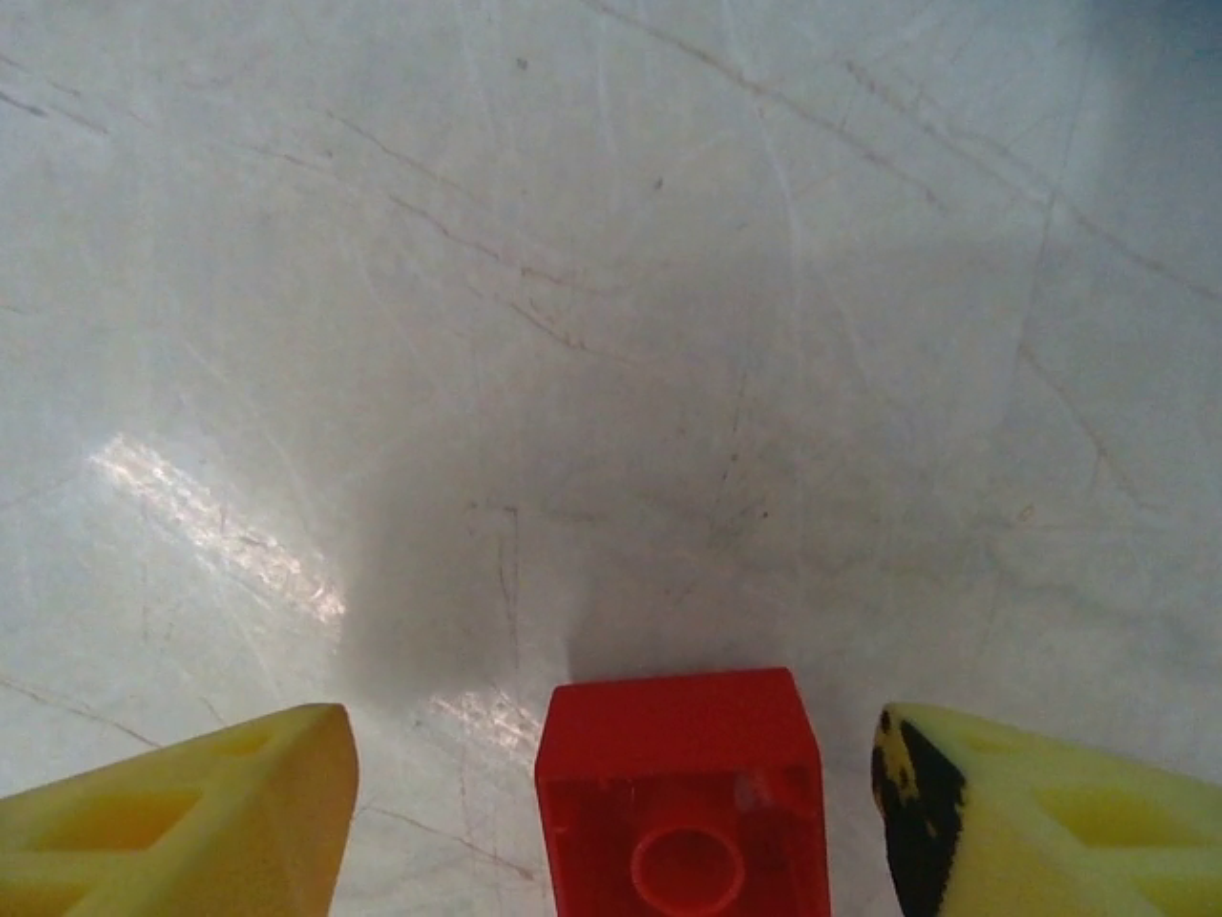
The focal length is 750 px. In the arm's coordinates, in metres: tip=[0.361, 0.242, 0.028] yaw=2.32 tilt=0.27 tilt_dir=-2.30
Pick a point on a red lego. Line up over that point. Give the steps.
Red lego: pixel (680, 784)
Going straight down, the gripper lands at: (614, 744)
Gap right in the image ≈ 0.008 m
Gap up in the image ≈ 0.001 m
Image right, in the arm's axes = (cos(yaw), sin(yaw)) = (cos(2.32), sin(2.32)) = (-0.681, 0.732)
Image up, in the arm's axes = (-sin(yaw), cos(yaw)) = (-0.732, -0.681)
Move = gap right · image right + gap up · image up = 0.008 · (-0.681, 0.732) + 0.001 · (-0.732, -0.681) = (-0.006, 0.005) m
New position = tip + move = (0.361, 0.242) + (-0.006, 0.005) = (0.355, 0.247) m
Length of the move = √((-0.006)² + 0.005²) = 0.008 m
Already lined up (within 0.02 m)? 0.008 < 0.02, so yes
